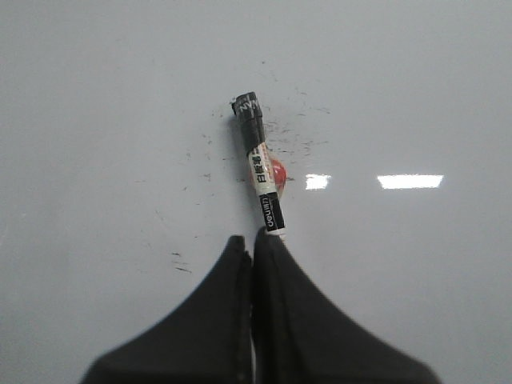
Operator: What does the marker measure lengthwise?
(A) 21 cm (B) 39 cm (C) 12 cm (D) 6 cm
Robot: (C)
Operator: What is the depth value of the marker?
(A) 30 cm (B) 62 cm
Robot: (A)
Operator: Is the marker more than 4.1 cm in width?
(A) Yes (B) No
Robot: (B)
